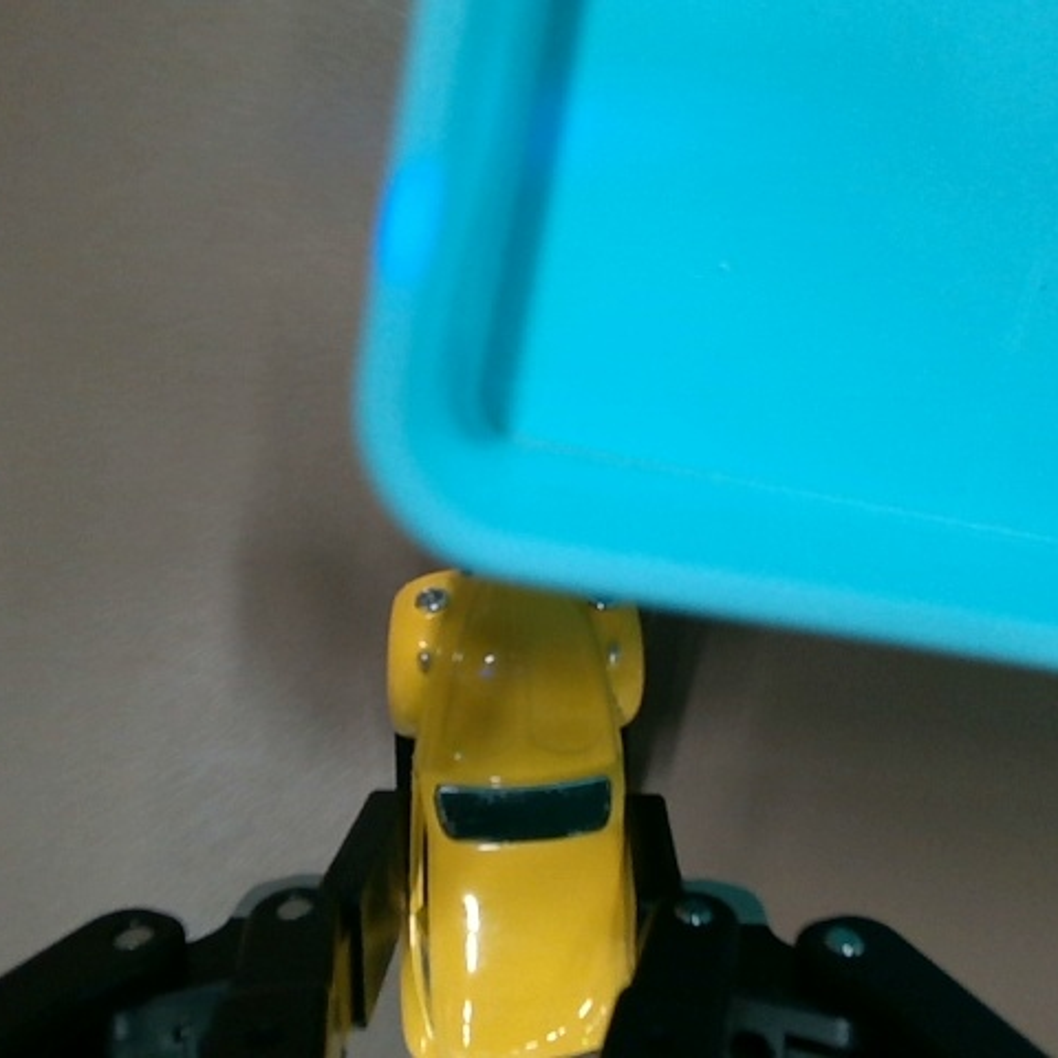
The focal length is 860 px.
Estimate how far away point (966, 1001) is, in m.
0.10
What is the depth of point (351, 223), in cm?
16.9
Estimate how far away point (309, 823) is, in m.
0.18
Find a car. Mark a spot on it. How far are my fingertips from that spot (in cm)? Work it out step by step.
Where the fingertips would meet: at (520, 843), depth ≈ 16.4 cm
Car: at (514, 682), depth ≈ 14.8 cm
Forward = object depth - fingertip depth = 14.8 - 16.4 = -1.6 cm
Right of the fingertips ≈ 0.0 cm
Down from the fingertips ≈ -3.4 cm
Distance = sqrt(forward^2 + right^2 + down^2) = sqrt((-1.6)^2 + 0.0^2 + (-3.4)^2) = 3.8 cm
